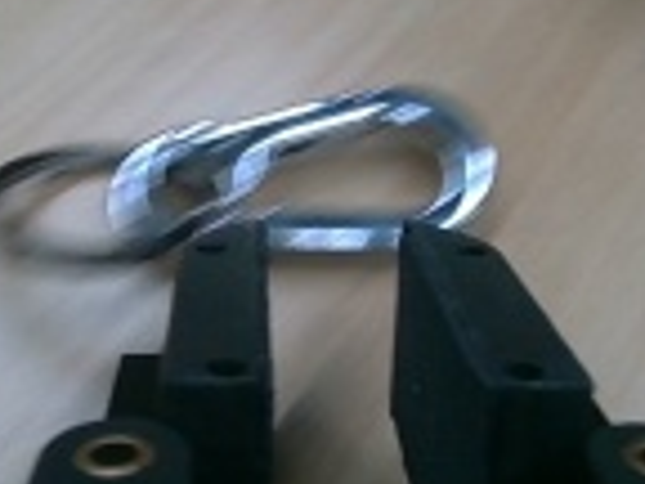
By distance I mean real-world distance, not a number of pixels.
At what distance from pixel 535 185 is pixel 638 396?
0.107ft

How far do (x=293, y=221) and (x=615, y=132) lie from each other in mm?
54

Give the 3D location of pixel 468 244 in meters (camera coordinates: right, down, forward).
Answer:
(0.013, 0.000, 0.093)

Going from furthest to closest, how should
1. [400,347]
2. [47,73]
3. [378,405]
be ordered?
[47,73] > [378,405] > [400,347]

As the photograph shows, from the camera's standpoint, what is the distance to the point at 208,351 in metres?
0.07

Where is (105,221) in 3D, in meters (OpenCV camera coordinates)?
(-0.030, -0.003, 0.130)

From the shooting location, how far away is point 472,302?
0.274 feet

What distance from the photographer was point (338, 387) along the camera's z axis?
0.12 meters

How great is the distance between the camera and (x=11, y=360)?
0.12 meters

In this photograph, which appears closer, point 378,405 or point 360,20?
point 378,405

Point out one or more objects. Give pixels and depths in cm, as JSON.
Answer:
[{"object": "clip", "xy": [306, 168], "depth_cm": 13.8}]

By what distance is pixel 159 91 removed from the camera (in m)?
0.14

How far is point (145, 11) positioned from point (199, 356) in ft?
0.30

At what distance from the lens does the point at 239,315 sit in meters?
0.08

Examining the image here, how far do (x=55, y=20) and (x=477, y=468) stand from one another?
0.10m

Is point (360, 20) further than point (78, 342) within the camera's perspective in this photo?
Yes

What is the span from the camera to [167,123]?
0.14 metres

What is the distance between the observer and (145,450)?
0.06 meters
